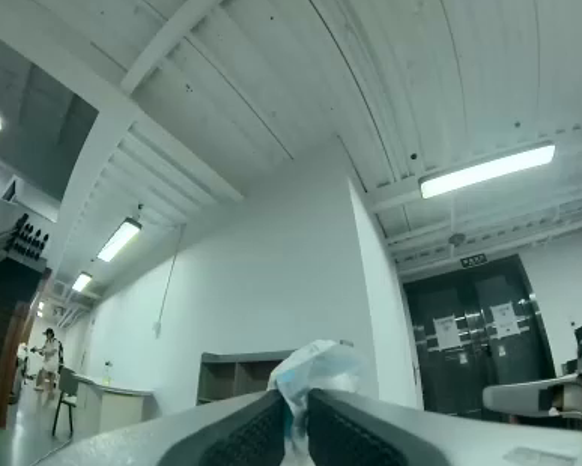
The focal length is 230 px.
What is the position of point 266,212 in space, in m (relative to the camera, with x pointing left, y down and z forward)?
(0.180, -0.156, 1.734)

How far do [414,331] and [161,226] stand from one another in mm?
3696

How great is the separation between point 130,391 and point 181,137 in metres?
1.800

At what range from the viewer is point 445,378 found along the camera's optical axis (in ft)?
7.482

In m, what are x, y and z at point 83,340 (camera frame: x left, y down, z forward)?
(4.518, 2.069, 3.463)

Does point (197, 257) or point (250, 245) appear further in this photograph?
point (197, 257)

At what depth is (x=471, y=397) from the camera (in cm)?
197.0

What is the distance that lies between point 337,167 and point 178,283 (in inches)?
67.29

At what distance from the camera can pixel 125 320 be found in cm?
236.5

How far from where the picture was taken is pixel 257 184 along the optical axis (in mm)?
2048

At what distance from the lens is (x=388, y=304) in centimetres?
140.2

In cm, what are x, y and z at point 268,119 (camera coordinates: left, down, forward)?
(16.4, -86.2, 168.9)

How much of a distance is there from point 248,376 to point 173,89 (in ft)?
6.342

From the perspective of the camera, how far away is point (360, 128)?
1.733 metres

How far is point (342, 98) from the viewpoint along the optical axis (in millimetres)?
1562

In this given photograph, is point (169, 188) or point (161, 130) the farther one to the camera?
point (169, 188)

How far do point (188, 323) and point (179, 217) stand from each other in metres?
1.363

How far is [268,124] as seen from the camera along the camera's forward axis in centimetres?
171.7

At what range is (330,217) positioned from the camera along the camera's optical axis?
4.437ft

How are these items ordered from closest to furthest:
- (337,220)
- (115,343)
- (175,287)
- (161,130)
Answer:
1. (337,220)
2. (161,130)
3. (175,287)
4. (115,343)

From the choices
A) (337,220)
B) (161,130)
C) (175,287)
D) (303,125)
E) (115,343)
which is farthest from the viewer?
(115,343)

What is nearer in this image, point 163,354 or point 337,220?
point 337,220

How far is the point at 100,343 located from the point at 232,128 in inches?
146.07
